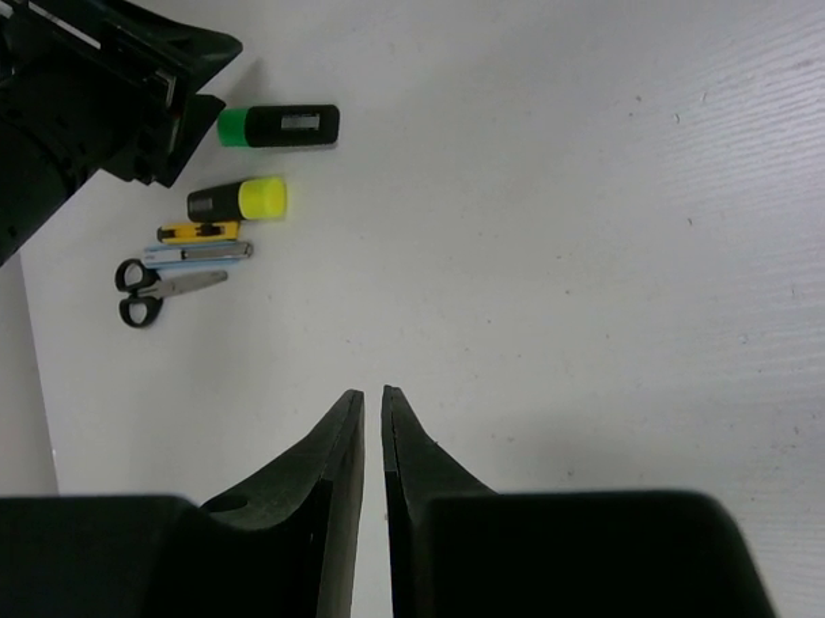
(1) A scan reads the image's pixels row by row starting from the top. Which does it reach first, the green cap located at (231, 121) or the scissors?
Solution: The green cap.
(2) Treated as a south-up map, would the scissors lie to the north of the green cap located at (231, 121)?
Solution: Yes.
